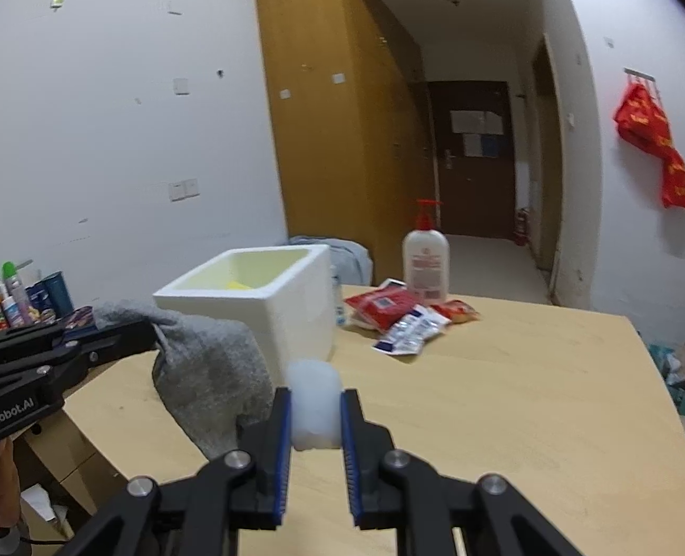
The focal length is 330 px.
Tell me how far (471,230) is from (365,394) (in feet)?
13.278

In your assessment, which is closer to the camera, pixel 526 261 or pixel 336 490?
pixel 336 490

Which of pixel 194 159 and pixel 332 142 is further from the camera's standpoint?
pixel 332 142

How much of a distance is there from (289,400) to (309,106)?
1943 millimetres

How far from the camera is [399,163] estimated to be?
2359 millimetres

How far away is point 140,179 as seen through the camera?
1.110 m

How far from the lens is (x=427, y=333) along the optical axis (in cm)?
47.7

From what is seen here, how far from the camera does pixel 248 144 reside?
170.1 cm

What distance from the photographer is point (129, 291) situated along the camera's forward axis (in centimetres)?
110.4

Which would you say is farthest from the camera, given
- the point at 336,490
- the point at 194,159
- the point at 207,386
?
the point at 194,159

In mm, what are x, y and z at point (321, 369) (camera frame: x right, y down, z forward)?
(-8, 37, 127)

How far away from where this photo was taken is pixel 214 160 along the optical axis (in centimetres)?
147.8

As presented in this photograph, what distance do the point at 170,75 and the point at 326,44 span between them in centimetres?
89.2

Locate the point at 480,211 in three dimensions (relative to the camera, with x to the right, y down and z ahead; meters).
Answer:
(1.774, -0.887, 3.844)

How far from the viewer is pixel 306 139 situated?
1.816 metres

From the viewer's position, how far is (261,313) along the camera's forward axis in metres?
0.300

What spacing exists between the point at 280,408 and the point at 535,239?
11.848 ft

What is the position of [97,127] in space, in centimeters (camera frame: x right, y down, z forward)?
(-91.9, -62.5, 88.1)

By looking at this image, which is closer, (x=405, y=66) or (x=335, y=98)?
(x=335, y=98)

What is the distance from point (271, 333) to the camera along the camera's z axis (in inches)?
12.10

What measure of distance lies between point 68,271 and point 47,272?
87 millimetres

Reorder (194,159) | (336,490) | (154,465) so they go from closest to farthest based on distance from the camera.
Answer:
(336,490) → (154,465) → (194,159)

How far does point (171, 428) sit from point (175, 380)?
249mm
